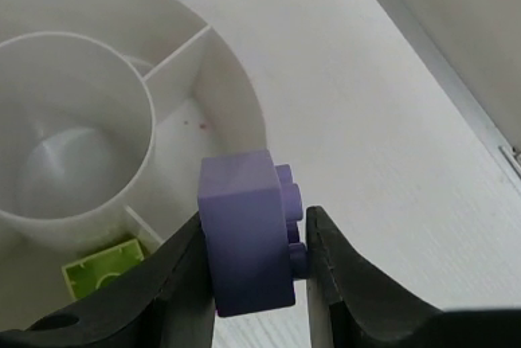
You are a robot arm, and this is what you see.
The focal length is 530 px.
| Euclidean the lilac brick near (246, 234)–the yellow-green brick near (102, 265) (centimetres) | 11.6 |
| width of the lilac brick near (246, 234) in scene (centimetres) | 2.3 |
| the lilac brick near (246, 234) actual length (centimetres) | 4.1 |
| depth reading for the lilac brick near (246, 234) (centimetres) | 12.3 |
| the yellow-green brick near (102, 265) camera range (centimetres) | 21.5 |
